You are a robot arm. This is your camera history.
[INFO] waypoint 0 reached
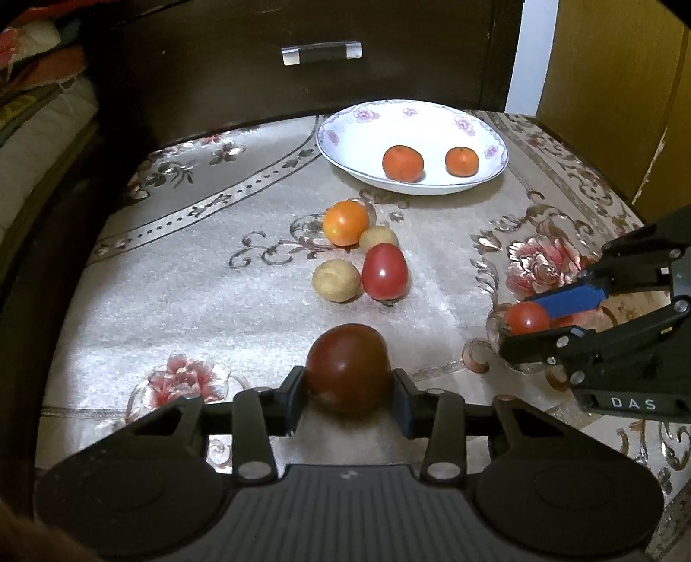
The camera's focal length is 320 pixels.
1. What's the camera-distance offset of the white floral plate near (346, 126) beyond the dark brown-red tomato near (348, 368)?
Looks like 17.4 centimeters.
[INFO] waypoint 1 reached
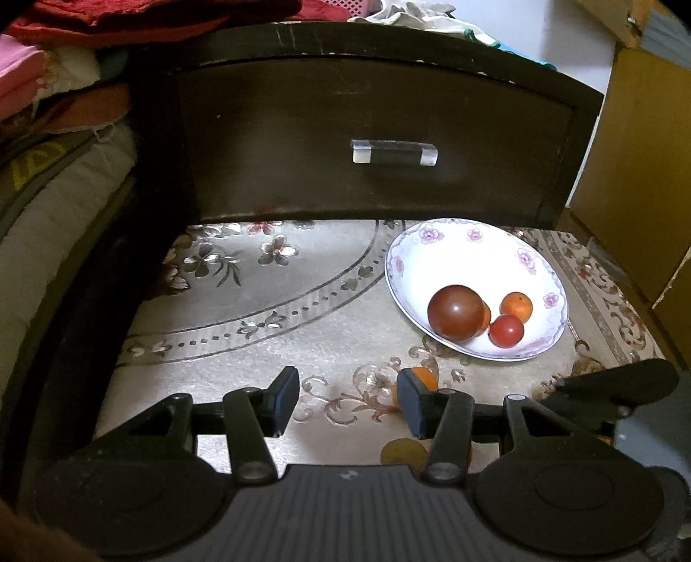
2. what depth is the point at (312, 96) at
The point at (312, 96) sits about 26.3 centimeters away.
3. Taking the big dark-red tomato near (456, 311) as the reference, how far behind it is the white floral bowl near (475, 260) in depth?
My estimate is 11.2 centimeters.
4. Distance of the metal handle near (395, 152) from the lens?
Estimated at 29.8 centimeters.
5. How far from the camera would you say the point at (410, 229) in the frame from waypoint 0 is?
23.9 centimeters.
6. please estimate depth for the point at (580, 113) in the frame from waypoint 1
Its depth is about 26.7 centimeters.
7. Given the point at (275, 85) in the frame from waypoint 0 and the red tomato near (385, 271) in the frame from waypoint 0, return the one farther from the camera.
Farther: the point at (275, 85) in the frame from waypoint 0
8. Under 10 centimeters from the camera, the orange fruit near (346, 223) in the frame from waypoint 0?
No
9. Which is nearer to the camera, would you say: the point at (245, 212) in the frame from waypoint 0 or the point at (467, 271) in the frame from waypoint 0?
The point at (467, 271) in the frame from waypoint 0 is in front.
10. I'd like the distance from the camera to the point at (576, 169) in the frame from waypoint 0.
It's about 29.4 centimeters away.
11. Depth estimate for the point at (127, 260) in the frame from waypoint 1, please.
The point at (127, 260) in the frame from waypoint 1 sits about 26.5 centimeters away.
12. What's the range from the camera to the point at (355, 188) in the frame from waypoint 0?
Roughly 27.2 centimeters from the viewpoint.
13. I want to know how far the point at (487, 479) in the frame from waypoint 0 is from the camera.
That's 5.4 centimeters.
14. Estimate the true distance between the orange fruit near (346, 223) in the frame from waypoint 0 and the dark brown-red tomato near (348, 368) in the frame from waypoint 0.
It comes to 11.4 centimeters.
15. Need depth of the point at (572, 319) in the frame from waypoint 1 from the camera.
Depth: 28.2 centimeters.
